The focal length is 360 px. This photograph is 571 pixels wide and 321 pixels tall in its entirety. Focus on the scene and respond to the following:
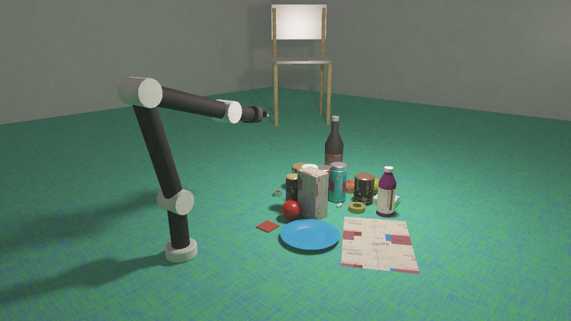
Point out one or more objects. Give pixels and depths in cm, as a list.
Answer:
- bottle (386,193): 123.7 cm
- can (364,188): 132.7 cm
- jar (338,182): 134.7 cm

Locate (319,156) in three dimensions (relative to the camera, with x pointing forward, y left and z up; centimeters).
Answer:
(192.4, -18.4, 2.2)

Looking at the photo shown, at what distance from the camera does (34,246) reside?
110.1cm

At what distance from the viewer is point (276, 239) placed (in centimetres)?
113.0

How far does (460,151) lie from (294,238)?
131.8 cm

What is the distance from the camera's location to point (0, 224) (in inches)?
48.62

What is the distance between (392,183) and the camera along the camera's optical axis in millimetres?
1227

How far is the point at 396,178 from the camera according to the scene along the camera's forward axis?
1621 millimetres

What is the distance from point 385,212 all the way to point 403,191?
0.263 meters

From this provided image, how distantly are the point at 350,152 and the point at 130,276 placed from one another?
1.333m

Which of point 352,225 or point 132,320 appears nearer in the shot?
point 132,320

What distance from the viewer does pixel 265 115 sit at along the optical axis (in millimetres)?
1225

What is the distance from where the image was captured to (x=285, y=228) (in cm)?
117.0

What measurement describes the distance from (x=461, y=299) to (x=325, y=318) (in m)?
0.341

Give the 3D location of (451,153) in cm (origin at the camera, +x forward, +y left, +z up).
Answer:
(195.2, -90.7, 3.7)

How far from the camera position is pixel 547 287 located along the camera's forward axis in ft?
2.977

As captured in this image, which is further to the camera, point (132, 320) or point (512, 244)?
point (512, 244)
